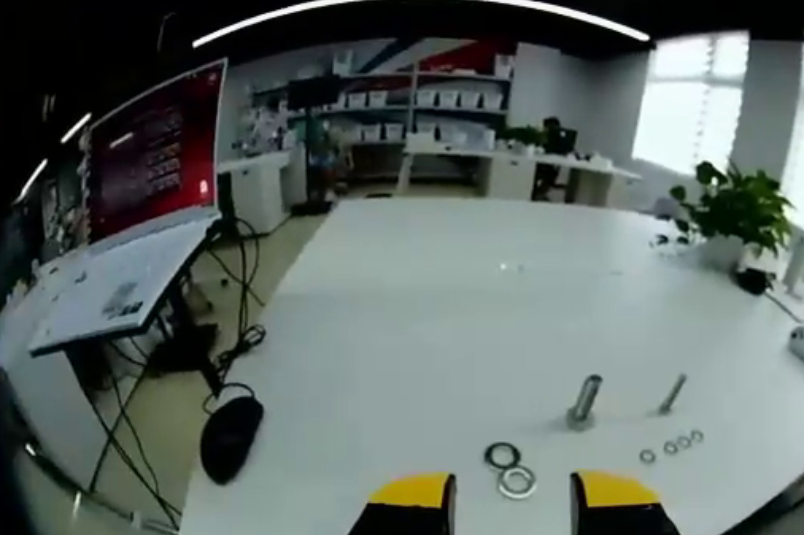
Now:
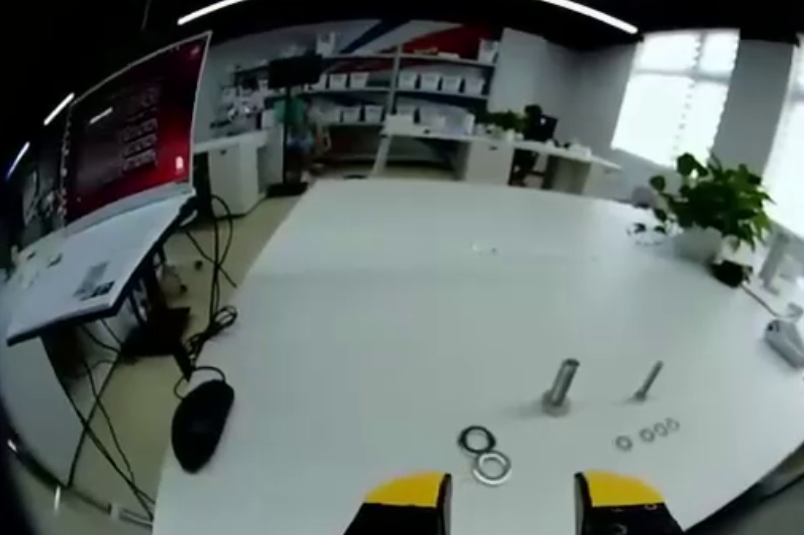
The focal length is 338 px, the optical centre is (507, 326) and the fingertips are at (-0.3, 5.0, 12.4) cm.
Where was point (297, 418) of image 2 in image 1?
[326, 433]
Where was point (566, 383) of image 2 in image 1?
[590, 398]
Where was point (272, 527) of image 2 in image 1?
out of view
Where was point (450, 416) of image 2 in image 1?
[475, 432]
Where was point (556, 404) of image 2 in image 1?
[581, 419]
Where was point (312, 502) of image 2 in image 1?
[335, 511]
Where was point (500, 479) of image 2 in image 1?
[525, 493]
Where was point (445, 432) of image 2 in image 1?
[471, 449]
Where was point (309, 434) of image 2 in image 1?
[336, 448]
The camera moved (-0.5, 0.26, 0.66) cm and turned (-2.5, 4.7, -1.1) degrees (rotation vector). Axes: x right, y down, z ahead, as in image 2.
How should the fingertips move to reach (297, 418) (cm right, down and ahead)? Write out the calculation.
In image 1: (326, 433)
Lens distortion: too large to triangulate
Estimated depth ≈ 28.5 cm
Right of the camera ≈ -21.3 cm
Down from the camera ≈ 9.3 cm
Offset = (right, down, depth) − fingertips = (-21.3, 9.3, 28.5) − (-0.3, 5.0, 12.4) = (-21.0, 4.3, 16.1) cm
Between the fingers? no
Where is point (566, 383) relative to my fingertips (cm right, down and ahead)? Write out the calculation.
In image 1: (590, 398)
Lens distortion: small
Without the rotation = (590, 398) rotated by (2.5, -4.7, 1.1) degrees = (559, 383)
Parallax in x = 559 − 566 = -7 px, too small to triangulate
Estimated depth ≈ 33.5 cm
Right of the camera ≈ 6.0 cm
Down from the camera ≈ 5.8 cm
Offset = (right, down, depth) − fingertips = (6.0, 5.8, 33.5) − (-0.3, 5.0, 12.4) = (6.3, 0.8, 21.1) cm
Between the fingers? no
